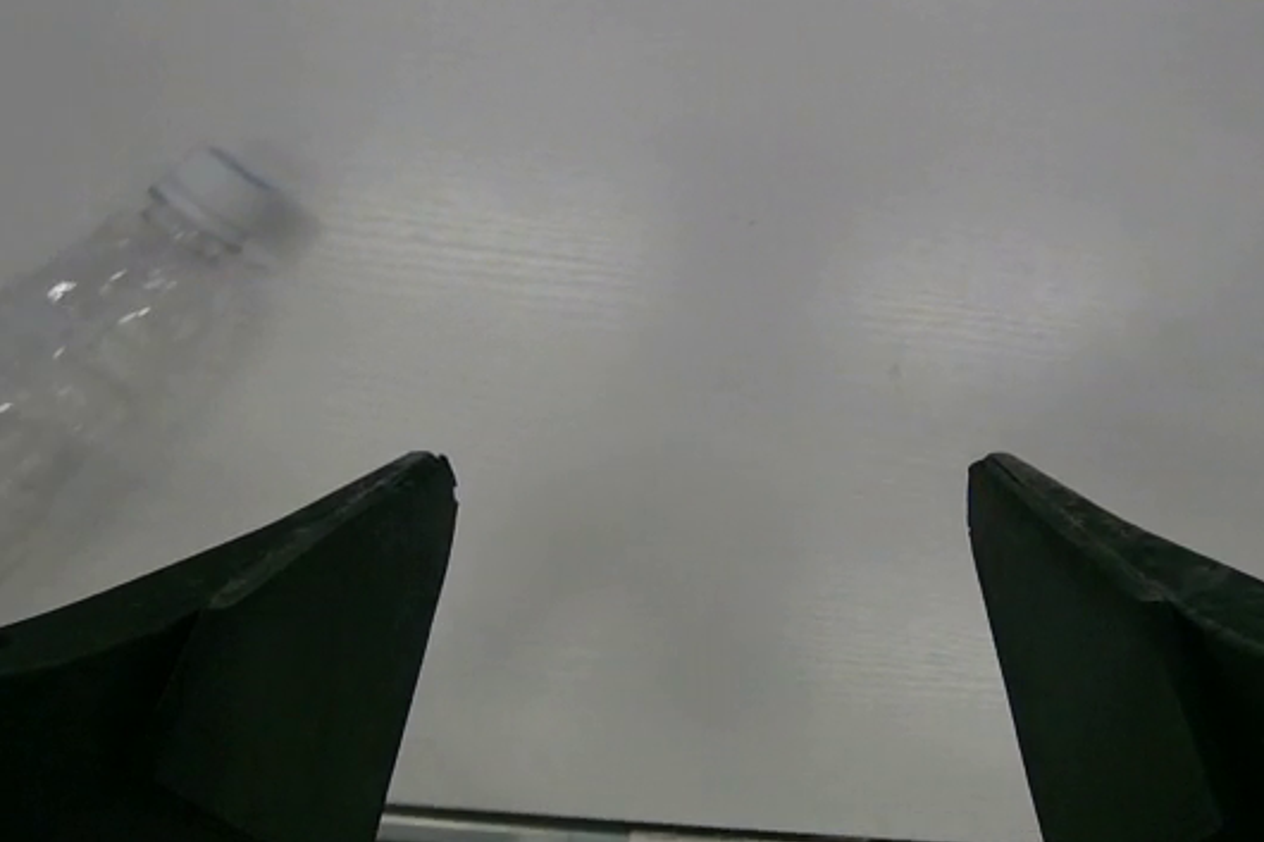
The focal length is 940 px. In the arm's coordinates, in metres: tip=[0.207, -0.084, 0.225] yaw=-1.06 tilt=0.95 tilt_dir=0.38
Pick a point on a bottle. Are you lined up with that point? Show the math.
Bottle: pixel (101, 342)
Going straight down, the gripper lands at: (634, 440)
Gap right in the picture ~ -0.191 m
Gap up in the picture ~ 0.038 m
Picture right, in the arm's axes = (cos(yaw), sin(yaw)) = (cos(-1.06), sin(-1.06)) = (0.489, -0.872)
Picture up, in the arm's axes = (-sin(yaw), cos(yaw)) = (0.872, 0.489)
Move = gap right * picture right + gap up * picture up = -0.191 * (0.489, -0.872) + 0.038 * (0.872, 0.489) = (-0.060, 0.185) m
New position = tip + move = (0.207, -0.084) + (-0.060, 0.185) = (0.147, 0.101) m
Distance to move = sqrt((-0.060)**2 + 0.185**2) = 0.194 m
Lined up (within 0.02 m)? 0.194 >= 0.02, so no
